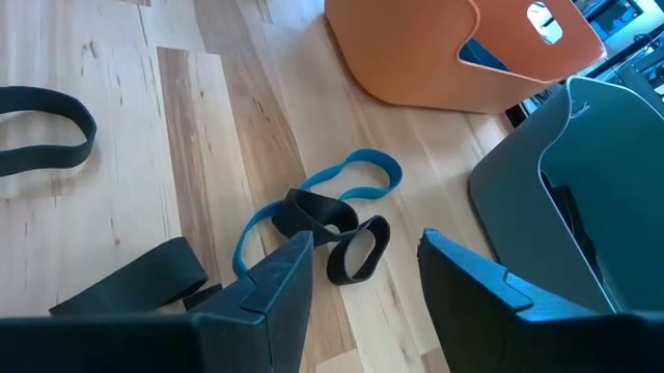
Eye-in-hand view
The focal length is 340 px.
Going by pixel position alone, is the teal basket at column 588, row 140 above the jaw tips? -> yes
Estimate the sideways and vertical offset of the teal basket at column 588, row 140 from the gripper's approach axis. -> 0.255 m right, 0.023 m down
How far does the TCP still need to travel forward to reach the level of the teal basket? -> 0.254 m
